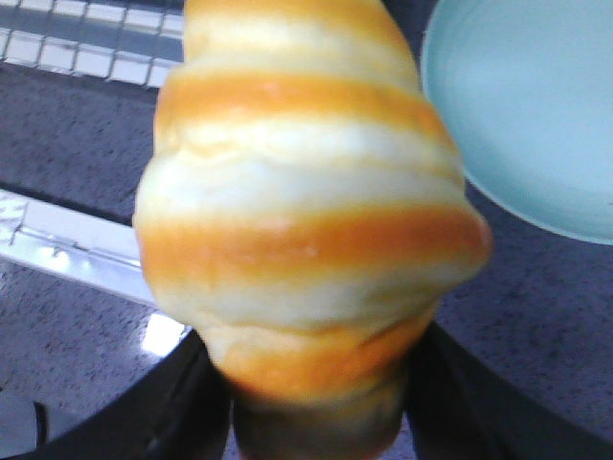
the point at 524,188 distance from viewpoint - 27.4 centimetres.
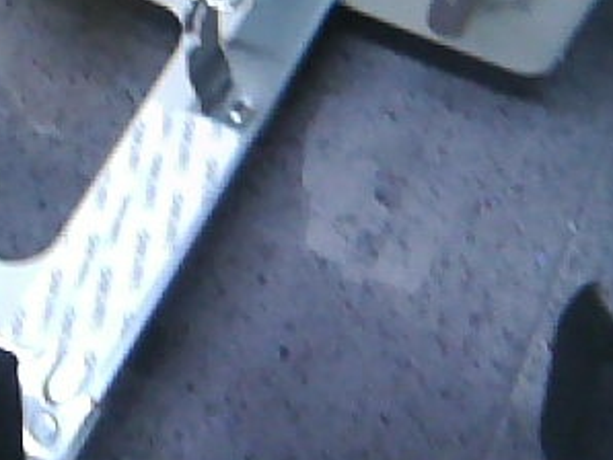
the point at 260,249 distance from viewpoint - 30.2 centimetres.
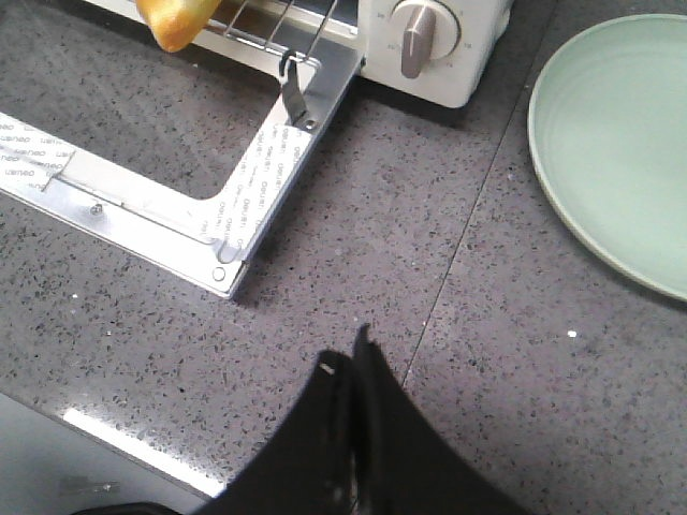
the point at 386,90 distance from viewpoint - 34.9 centimetres.
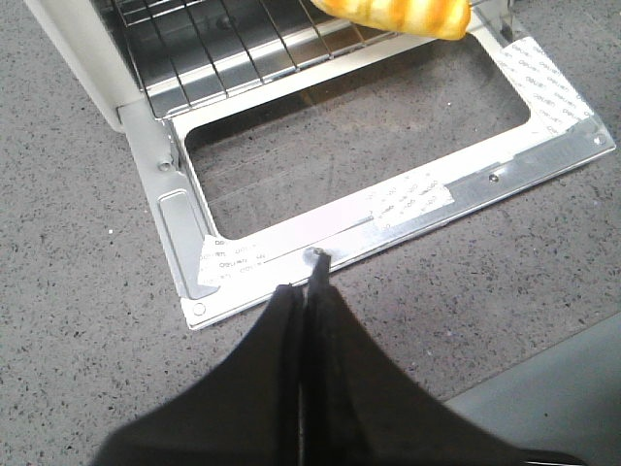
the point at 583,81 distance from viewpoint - 36.9 centimetres.
